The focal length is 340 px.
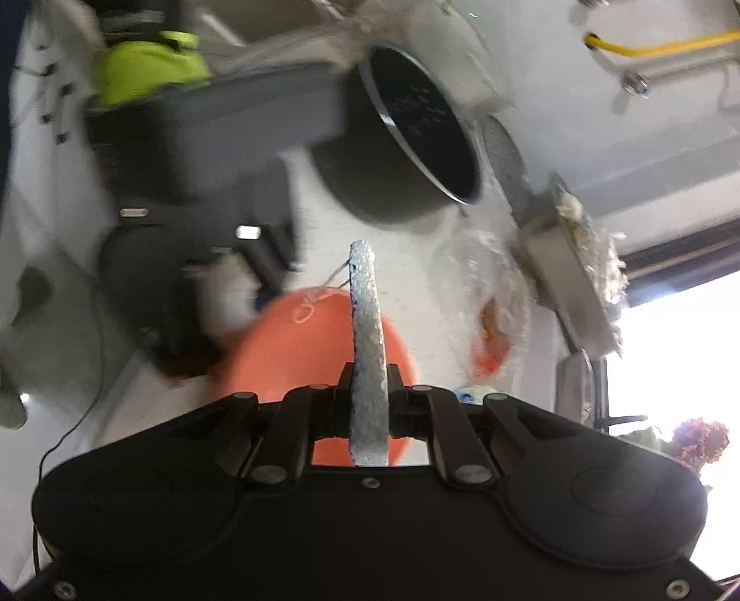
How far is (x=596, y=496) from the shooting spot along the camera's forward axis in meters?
0.042

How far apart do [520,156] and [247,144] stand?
738 mm

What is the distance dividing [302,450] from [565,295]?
544mm

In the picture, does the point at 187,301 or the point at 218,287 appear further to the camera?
the point at 218,287

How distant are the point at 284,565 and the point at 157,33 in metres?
0.215

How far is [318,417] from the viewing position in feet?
0.301

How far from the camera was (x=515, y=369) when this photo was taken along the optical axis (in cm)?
48.8

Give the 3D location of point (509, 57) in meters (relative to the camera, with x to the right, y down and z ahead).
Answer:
(0.281, -0.472, 0.542)

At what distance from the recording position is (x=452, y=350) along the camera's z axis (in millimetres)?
449

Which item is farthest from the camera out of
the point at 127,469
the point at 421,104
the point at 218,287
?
the point at 421,104

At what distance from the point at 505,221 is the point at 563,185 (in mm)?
183

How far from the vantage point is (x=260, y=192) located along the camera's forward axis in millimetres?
183

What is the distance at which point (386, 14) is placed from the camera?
0.427 metres

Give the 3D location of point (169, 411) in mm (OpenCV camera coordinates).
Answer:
(-133, 80, 190)

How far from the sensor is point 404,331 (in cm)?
38.9

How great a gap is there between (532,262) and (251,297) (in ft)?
1.427

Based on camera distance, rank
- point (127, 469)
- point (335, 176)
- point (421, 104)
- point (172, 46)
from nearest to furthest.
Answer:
point (127, 469) < point (172, 46) < point (335, 176) < point (421, 104)

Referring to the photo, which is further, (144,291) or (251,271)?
(251,271)

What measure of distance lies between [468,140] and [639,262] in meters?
0.531

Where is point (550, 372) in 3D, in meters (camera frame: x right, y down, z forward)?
(0.270, 0.124, 0.461)

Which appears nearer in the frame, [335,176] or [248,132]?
[248,132]

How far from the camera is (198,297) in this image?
0.526ft

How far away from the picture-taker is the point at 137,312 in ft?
0.418
